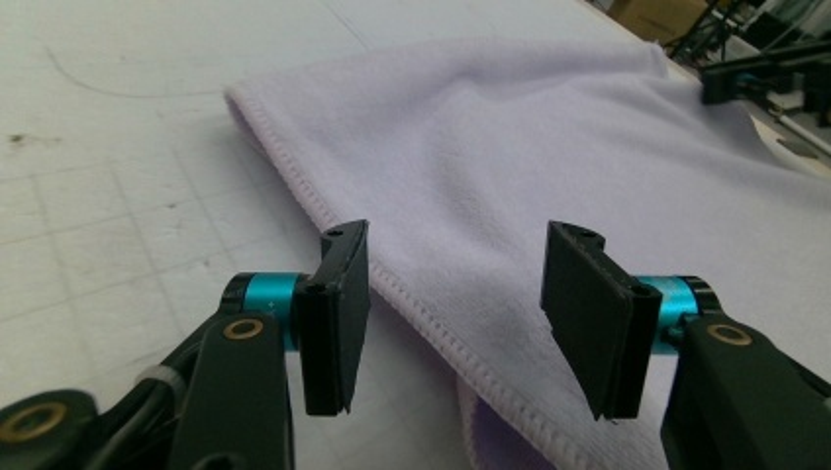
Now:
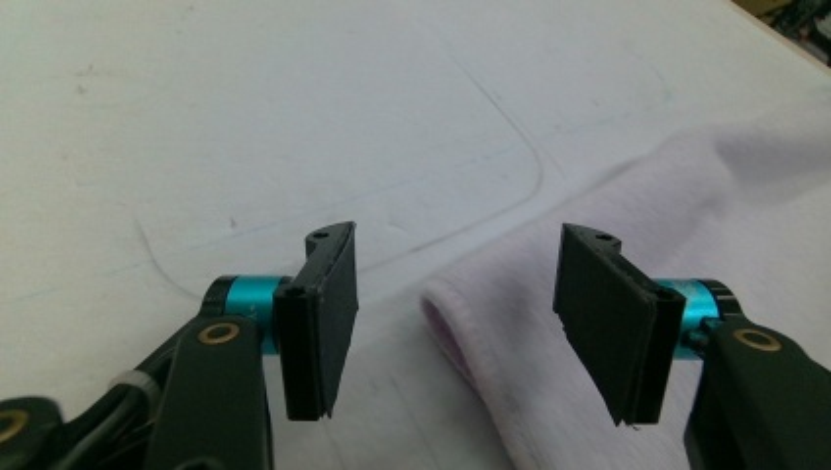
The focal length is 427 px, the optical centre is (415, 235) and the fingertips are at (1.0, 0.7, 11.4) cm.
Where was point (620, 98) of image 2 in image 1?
[452, 34]
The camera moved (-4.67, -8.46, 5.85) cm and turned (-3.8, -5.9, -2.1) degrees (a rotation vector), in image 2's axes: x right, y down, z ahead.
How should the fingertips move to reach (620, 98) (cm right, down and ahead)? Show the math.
Same point in image 1: (452, 34)
Lens distortion: small
With the camera's turn undone = (452, 34) rotated by (3.8, 5.9, 2.1) degrees = (507, -3)
Parallax in x = 507 - 620 = -113 px
Pixels from centre = 507 - 415 = 92 px
Depth = (focal length * move right - pixels from centre * move ahead) / parallax = (427 * (-4.67) - 92 * 5.85) / (-113) = (-1994.09 - 538.2) / (-113) = -2532.29 / (-113) = 22.4 cm
Right of the camera = (x - centre x) * depth / focal length = (620 - 415) * 22.4 / 427 = 10.8 cm
Down from the camera = (y - centre y) * depth / focal length = (98 - 235) * 22.4 / 427 = -7.2 cm
From the fingertips = (right, down, depth) - fingertips = (10.8, -7.2, 22.4) - (1.0, 0.7, 11.4) = (9.8, -7.9, 11.0) cm
Between the fingers? no
